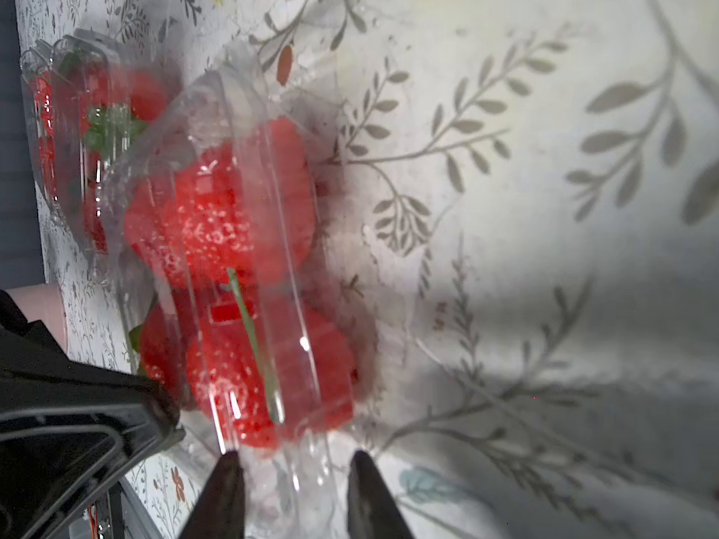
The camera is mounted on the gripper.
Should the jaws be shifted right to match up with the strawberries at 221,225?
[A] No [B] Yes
[A] No
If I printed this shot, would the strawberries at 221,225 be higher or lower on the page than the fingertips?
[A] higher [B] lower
[A] higher
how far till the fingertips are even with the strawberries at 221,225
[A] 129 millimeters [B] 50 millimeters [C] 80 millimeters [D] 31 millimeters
[D] 31 millimeters
